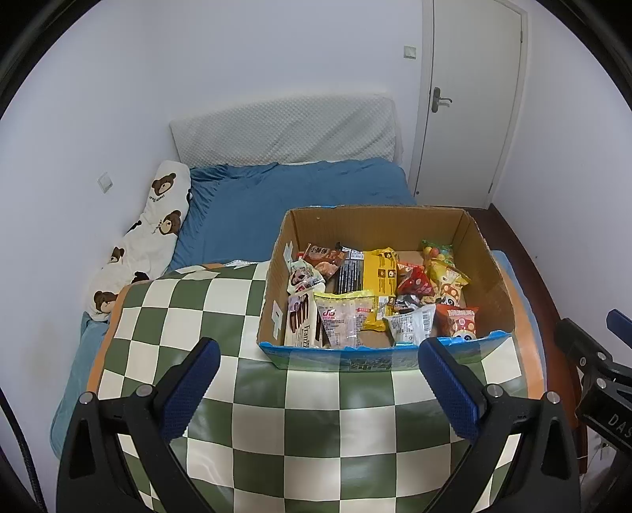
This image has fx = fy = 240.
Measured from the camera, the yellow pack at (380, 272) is 41 cm away.
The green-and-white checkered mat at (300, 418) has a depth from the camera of 30 cm.
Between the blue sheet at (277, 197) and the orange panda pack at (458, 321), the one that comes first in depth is the orange panda pack.
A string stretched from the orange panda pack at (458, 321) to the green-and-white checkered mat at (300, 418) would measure 26 cm.
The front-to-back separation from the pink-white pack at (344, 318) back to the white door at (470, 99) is 84 cm.
